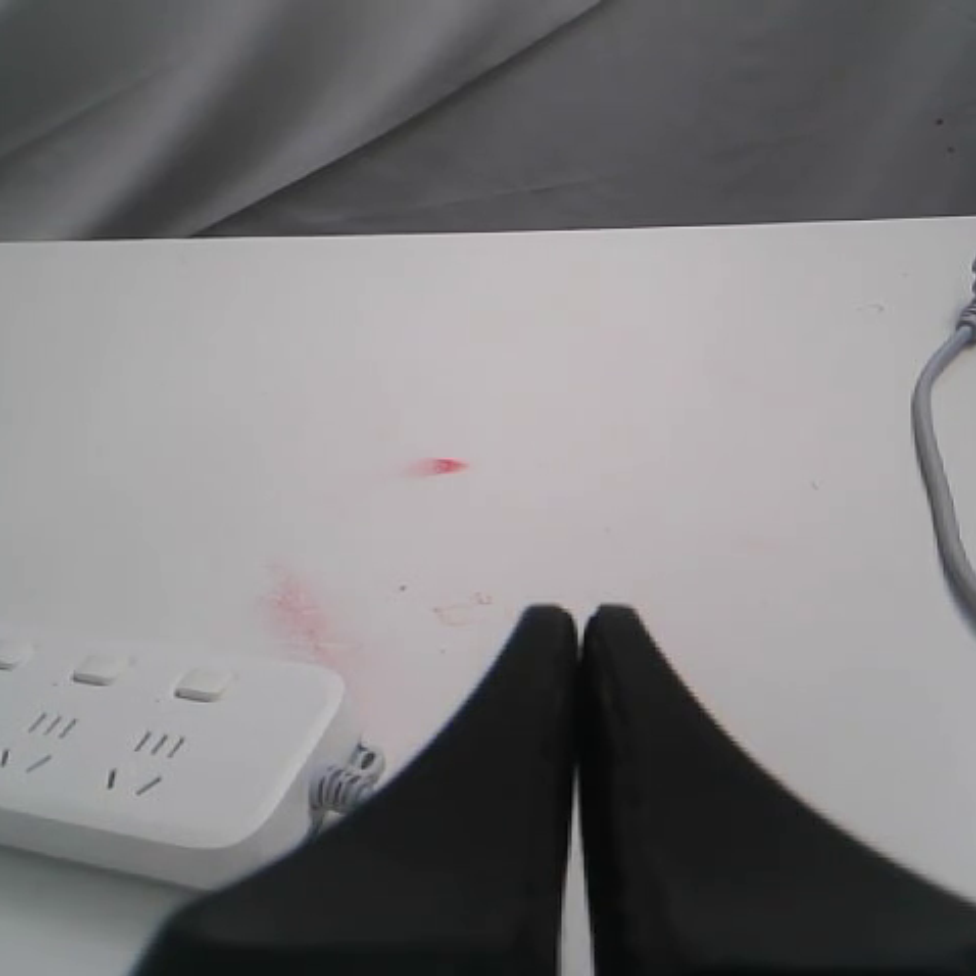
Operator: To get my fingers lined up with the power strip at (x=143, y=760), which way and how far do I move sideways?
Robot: left: 12.9cm
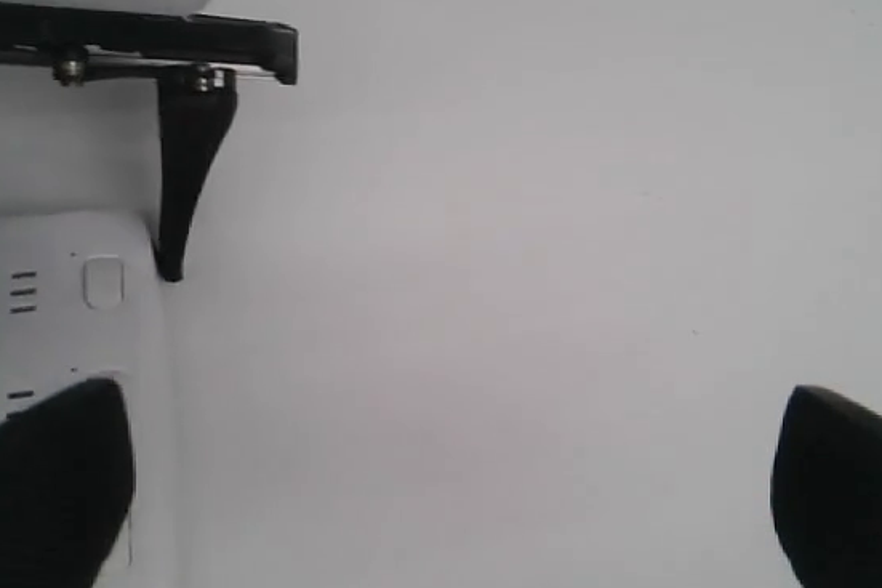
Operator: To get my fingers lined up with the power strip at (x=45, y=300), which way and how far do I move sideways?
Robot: left: 13.3cm
